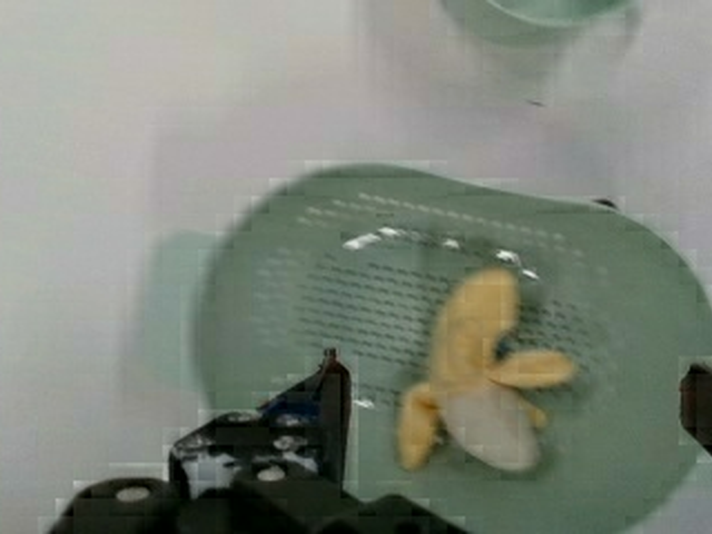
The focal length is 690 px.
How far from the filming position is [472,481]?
35.1 centimetres

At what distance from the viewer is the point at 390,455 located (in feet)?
1.16

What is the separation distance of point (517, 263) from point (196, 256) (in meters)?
0.17

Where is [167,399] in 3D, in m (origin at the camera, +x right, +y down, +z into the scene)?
(-0.100, 0.071, 0.371)

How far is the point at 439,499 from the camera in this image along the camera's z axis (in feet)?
1.15

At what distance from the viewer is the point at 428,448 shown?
0.34 metres

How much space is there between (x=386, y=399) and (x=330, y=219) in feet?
0.32

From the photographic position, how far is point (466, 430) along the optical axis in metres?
0.33

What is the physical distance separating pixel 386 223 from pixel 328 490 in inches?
10.66

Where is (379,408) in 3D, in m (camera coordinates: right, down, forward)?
(0.012, 0.073, 0.356)

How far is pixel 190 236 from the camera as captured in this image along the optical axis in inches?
14.74

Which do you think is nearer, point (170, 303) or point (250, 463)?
point (250, 463)

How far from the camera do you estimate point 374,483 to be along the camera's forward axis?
0.35 meters

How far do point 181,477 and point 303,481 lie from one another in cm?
2.2

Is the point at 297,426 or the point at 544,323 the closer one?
the point at 297,426

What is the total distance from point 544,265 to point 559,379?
0.06 m

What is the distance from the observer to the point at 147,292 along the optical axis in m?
0.38

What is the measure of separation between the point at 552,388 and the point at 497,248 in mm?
77

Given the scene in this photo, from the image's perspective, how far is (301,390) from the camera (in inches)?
5.49

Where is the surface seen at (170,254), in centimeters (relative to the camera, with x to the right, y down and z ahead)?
(-10.1, -0.7, 37.5)
